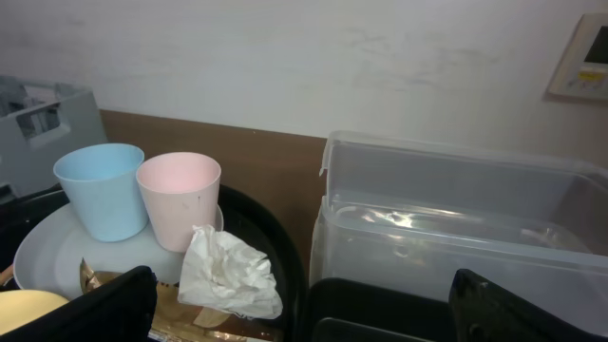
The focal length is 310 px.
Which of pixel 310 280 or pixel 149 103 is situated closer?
pixel 310 280

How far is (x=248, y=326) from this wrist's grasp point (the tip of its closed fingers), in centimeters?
16.6

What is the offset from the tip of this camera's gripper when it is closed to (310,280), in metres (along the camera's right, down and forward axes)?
(0.009, 0.072, 0.203)

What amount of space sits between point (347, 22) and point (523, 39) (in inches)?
11.29

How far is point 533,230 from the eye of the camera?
39.6cm

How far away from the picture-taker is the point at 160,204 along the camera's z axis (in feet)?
0.90

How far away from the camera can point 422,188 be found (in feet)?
1.31

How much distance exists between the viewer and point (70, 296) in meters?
0.27

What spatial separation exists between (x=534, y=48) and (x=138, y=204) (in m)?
0.62

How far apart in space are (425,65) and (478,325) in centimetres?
53.6

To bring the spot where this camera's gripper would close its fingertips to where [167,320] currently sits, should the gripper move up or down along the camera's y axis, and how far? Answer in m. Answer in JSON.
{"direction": "down", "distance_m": 0.073}

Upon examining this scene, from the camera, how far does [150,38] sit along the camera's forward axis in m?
0.58

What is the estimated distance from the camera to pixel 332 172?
0.38 metres

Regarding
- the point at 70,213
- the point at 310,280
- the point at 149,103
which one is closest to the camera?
the point at 310,280

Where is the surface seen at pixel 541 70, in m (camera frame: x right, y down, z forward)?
(0.403, -0.167, 0.512)

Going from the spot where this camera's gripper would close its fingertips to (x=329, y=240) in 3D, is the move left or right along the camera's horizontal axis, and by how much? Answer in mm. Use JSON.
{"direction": "right", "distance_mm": 22}

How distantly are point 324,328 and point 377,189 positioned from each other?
0.20 m

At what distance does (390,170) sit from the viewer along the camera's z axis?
0.39m

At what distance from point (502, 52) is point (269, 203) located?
1.499ft

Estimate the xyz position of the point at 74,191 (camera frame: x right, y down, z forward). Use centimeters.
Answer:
(-20.6, 1.9, 27.8)

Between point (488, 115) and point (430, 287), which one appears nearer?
point (430, 287)

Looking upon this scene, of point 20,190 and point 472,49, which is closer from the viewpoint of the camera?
point 20,190

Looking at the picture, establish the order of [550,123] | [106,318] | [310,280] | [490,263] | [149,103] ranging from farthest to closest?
1. [149,103]
2. [550,123]
3. [310,280]
4. [490,263]
5. [106,318]

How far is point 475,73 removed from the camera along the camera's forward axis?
1.737ft

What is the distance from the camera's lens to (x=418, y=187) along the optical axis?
39.9 centimetres

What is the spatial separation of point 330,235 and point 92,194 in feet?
0.72

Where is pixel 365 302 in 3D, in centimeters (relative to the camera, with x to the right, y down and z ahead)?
(5.4, 11.1, 25.9)
